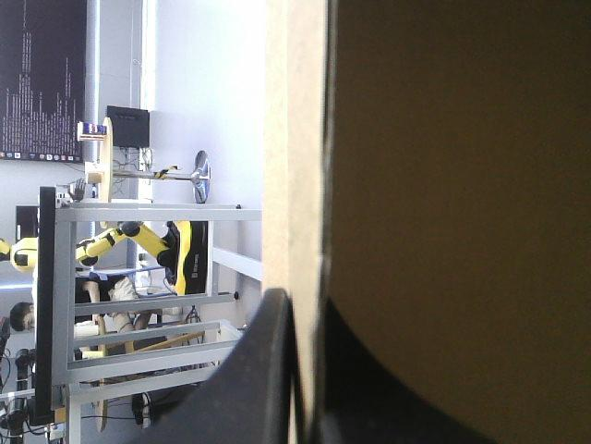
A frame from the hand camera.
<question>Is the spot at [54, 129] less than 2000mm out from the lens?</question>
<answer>no</answer>
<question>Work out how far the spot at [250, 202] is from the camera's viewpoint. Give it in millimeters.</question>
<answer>3242mm from the camera.</answer>
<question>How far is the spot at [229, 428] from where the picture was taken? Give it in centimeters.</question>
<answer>Around 6.1cm.</answer>
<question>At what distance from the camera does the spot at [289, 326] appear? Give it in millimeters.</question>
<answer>Maybe 98mm.</answer>
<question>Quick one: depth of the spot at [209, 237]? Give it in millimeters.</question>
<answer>About 3579mm.</answer>
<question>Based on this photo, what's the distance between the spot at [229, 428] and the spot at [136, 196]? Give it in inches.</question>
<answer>roughly 214.2in</answer>
